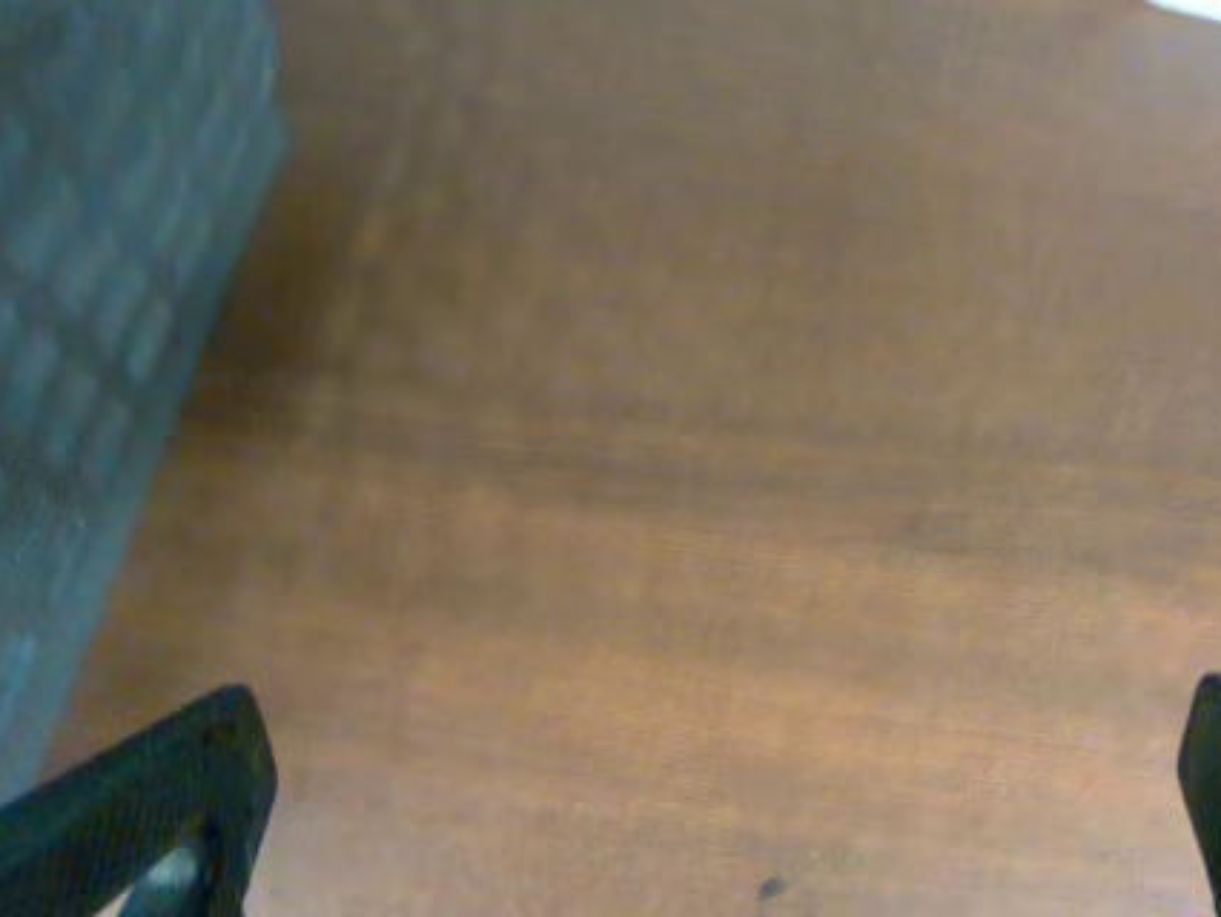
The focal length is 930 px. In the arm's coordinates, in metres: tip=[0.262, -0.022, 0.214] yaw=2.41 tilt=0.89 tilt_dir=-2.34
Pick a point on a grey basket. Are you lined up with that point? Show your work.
Grey basket: at (53, 141)
Spot straight below the gripper: (690, 799)
Offset right in the image ≈ -0.168 m
Offset up in the image ≈ 0.147 m
Image right, in the arm's axes = (cos(yaw), sin(yaw)) = (cos(2.41), sin(2.41)) = (-0.744, 0.668)
Image up, in the arm's axes = (-sin(yaw), cos(yaw)) = (-0.668, -0.744)
Move = offset right × image right + offset up × image up = -0.168 × (-0.744, 0.668) + 0.147 × (-0.668, -0.744) = (0.027, -0.222) m
Goal = tip + move = (0.262, -0.022) + (0.027, -0.222) = (0.289, -0.244) m
Length of the move = √(0.027² + (-0.222)²) = 0.224 m
Lined up (within 0.02 m)? 0.224 ≥ 0.02, so no
